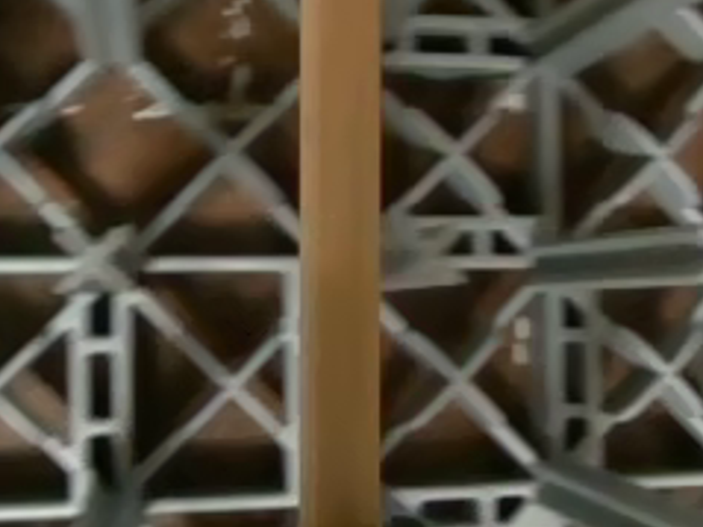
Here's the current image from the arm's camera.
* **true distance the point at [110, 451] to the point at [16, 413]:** 0.024 m.
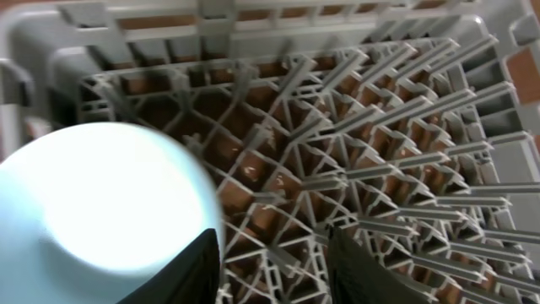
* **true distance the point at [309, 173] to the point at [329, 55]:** 0.147 m.
